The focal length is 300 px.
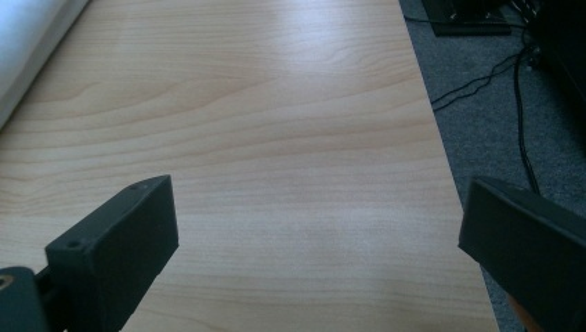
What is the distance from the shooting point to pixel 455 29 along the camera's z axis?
121.7cm

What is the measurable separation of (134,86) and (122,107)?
1.6 centimetres

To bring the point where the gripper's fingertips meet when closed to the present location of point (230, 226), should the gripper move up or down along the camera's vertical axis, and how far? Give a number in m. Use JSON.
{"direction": "down", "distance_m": 0.021}

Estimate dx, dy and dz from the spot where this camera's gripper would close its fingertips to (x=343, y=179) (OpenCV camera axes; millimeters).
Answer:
(16, 0, 35)

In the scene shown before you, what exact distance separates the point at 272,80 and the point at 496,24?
4.779ft

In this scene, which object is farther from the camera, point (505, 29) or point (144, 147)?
point (505, 29)

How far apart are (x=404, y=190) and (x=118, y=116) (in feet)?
0.523

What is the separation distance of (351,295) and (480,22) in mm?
1488

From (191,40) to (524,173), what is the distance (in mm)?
1066

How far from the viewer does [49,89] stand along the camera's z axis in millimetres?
181

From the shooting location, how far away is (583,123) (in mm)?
1002

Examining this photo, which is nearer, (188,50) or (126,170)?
(126,170)

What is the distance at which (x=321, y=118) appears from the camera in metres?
0.166

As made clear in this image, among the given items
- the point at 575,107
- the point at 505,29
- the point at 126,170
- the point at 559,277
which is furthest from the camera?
the point at 505,29

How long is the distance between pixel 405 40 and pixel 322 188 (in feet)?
0.403

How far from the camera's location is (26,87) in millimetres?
174

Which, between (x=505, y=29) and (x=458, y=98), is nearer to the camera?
(x=458, y=98)

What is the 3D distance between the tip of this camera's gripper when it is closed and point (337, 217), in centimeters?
3.3

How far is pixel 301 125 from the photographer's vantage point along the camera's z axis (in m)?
0.164

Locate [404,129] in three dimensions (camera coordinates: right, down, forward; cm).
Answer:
(6.0, -2.0, 16.1)

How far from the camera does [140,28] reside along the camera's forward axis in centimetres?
20.8

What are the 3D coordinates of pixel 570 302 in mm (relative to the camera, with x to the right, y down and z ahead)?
(56, 28, 61)

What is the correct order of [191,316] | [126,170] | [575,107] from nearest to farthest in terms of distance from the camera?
[191,316] → [126,170] → [575,107]

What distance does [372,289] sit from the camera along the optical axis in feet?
0.401

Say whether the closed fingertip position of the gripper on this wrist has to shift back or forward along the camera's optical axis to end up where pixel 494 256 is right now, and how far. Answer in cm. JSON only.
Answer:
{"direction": "back", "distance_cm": 3.5}

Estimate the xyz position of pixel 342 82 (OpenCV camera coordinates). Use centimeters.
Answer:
(3.0, -5.0, 17.9)

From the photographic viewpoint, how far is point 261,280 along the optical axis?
12.5 cm
